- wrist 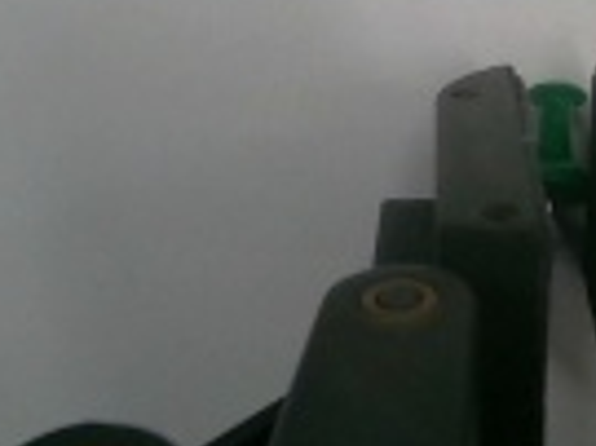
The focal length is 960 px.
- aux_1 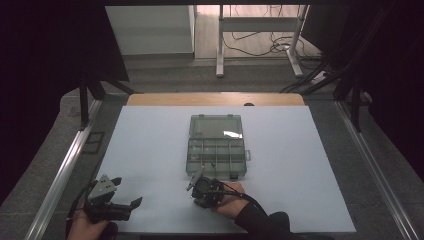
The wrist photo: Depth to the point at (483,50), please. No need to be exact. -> 11 centimeters.
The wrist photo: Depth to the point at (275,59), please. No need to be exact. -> 12 centimeters.
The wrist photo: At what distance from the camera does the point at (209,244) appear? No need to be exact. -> 12 centimeters.
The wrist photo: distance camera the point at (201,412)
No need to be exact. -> 12 centimeters.
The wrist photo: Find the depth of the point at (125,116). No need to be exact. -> 12 centimeters.
